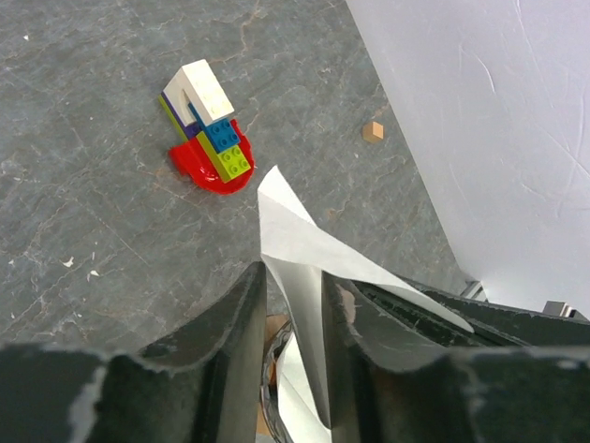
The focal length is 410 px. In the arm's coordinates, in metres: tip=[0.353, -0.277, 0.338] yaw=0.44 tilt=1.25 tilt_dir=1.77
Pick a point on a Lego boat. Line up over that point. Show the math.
Lego boat: pixel (211, 134)
Where the gripper would land: (287, 271)
Error right in the picture ≈ 0.075 m, after correcting for the viewing angle (in raw pixels, the point is left of the landing spot)
Error up in the picture ≈ 0.196 m
Picture right, in the arm's axes = (cos(yaw), sin(yaw)) = (cos(0.44), sin(0.44)) = (0.905, 0.426)
Picture up, in the arm's axes = (-sin(yaw), cos(yaw)) = (-0.426, 0.905)
Move = error right * picture right + error up * picture up = 0.075 * (0.905, 0.426) + 0.196 * (-0.426, 0.905) = (-0.016, 0.209) m
Target = tip + move = (0.353, -0.277) + (-0.016, 0.209) = (0.337, -0.068) m
Length of the move = sqrt((-0.016)^2 + 0.209^2) = 0.210 m
Lined up before moving (within 0.02 m)? 0.210 >= 0.02, so no
